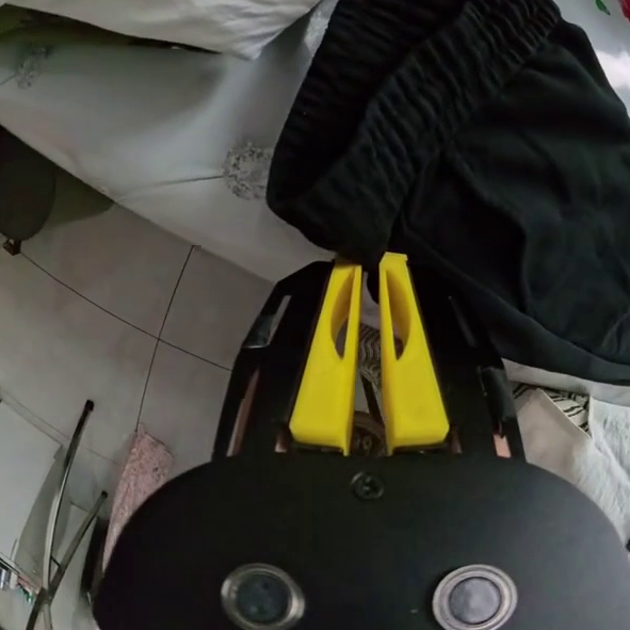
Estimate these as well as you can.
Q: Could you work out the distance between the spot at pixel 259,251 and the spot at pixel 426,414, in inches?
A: 7.4 inches
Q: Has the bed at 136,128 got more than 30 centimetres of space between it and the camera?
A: no
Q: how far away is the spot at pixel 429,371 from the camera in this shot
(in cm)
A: 7.6 centimetres
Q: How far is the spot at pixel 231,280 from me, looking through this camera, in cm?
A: 119.2 centimetres
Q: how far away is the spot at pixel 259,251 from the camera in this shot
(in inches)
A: 8.9 inches
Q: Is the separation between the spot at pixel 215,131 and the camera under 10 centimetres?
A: no
